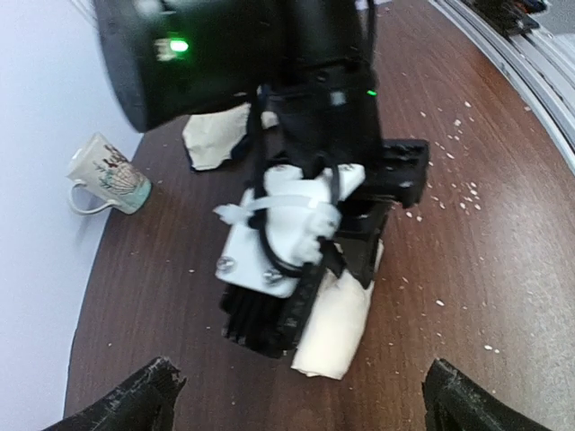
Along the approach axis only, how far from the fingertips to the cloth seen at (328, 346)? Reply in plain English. 0.076 m in the pointing direction.
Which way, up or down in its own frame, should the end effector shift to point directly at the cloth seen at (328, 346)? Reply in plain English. Shift down.
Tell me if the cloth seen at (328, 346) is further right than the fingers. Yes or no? Yes.
